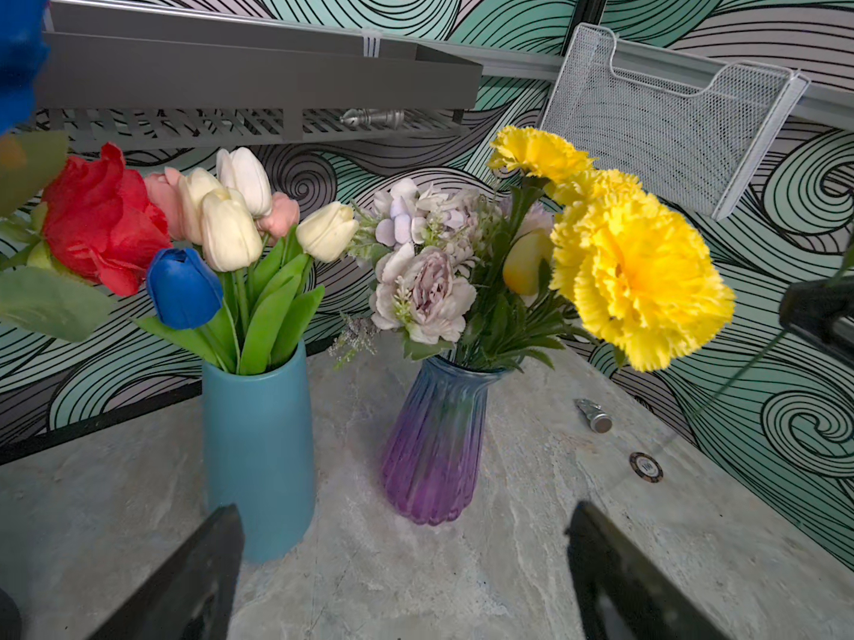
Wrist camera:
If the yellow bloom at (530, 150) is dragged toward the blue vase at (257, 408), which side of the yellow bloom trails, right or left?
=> Right.
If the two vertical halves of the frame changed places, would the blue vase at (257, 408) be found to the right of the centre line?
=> Yes.
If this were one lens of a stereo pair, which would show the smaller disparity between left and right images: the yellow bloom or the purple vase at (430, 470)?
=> The purple vase.
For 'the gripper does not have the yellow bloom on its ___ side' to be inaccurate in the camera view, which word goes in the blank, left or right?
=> Right.
